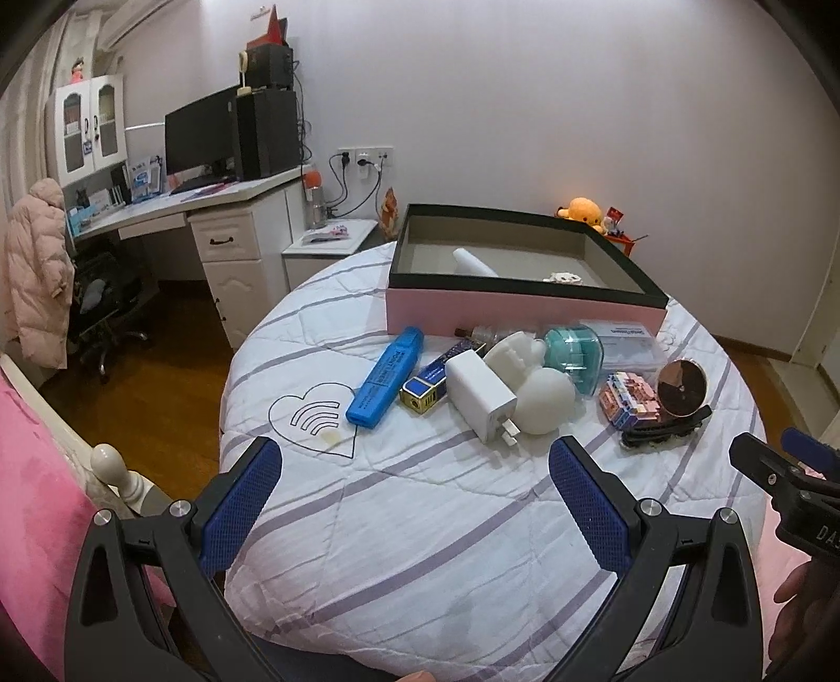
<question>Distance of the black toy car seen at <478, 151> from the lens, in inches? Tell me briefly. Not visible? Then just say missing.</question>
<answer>missing</answer>
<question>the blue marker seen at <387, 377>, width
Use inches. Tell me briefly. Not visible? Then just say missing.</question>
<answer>1.0 in wide.</answer>
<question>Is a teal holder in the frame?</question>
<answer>Yep</answer>
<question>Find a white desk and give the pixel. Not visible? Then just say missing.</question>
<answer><209, 221></answer>
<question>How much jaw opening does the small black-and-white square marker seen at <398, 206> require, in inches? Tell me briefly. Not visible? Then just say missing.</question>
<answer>missing</answer>
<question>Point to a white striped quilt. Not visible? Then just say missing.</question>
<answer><420, 524></answer>
